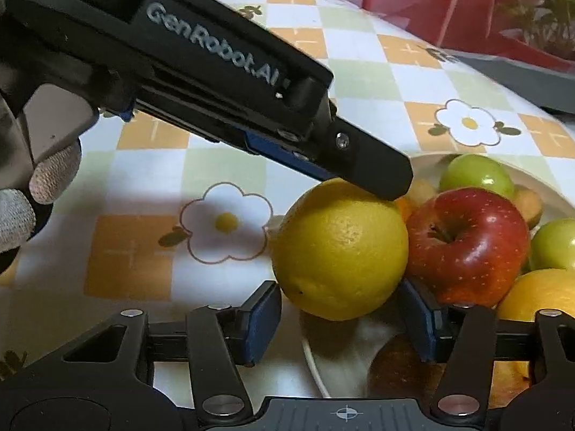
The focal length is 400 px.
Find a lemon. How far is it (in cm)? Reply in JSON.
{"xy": [340, 244], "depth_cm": 12.7}
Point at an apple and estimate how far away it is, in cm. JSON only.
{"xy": [468, 169], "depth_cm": 22.0}
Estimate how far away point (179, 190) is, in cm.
23.8
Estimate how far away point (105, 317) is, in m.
0.182
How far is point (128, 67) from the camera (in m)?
0.088
